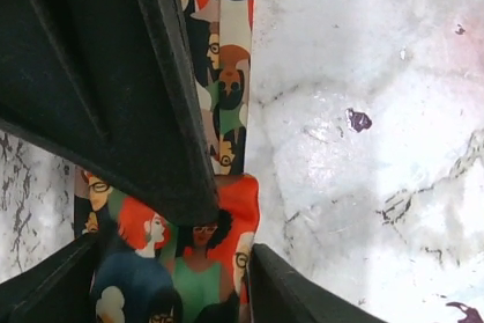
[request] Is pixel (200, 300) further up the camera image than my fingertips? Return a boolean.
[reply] false
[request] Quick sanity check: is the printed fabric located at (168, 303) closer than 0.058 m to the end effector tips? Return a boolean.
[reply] true
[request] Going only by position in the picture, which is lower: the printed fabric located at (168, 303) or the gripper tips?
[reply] the printed fabric located at (168, 303)
